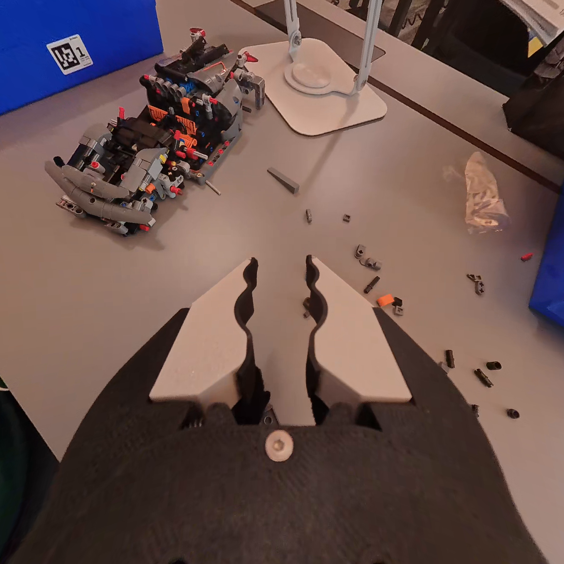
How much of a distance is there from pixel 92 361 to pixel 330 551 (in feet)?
0.74

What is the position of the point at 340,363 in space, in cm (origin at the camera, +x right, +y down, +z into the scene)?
(1.7, 2.5, 7.1)

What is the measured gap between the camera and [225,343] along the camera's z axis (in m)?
0.08

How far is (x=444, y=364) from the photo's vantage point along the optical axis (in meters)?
0.22

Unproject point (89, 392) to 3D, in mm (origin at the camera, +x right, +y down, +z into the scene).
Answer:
(-149, 86, 183)

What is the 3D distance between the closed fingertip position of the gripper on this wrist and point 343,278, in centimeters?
11.3

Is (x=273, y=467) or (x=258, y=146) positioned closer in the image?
(x=273, y=467)

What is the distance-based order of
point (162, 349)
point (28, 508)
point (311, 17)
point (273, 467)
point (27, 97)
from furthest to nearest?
point (311, 17) → point (27, 97) → point (28, 508) → point (162, 349) → point (273, 467)

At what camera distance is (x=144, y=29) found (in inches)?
12.94

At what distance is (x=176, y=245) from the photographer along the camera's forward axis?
0.24m

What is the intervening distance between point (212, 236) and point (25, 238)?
0.17 meters

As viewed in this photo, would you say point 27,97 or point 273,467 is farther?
point 27,97

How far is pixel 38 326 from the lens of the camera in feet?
0.65

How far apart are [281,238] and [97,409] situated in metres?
0.22

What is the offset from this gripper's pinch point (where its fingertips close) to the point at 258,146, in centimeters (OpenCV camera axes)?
(-3.1, -16.3, 15.7)

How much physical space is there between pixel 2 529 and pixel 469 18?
1585 millimetres

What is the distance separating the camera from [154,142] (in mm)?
237

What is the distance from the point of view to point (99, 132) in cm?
22.6

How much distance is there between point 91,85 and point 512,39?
1301mm

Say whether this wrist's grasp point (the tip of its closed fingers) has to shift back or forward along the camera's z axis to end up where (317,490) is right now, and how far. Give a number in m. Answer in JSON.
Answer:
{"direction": "back", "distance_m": 0.109}

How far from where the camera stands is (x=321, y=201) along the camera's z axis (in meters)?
0.28

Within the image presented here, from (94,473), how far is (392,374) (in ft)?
0.24

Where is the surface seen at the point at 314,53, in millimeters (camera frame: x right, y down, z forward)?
(55, -389, 404)

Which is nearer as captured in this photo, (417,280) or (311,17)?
(417,280)

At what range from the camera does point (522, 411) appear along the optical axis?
20.8 cm

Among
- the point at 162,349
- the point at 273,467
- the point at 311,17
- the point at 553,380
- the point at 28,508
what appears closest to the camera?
the point at 273,467

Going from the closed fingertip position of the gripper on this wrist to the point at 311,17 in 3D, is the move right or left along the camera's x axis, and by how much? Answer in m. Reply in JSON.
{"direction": "right", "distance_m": 0.058}
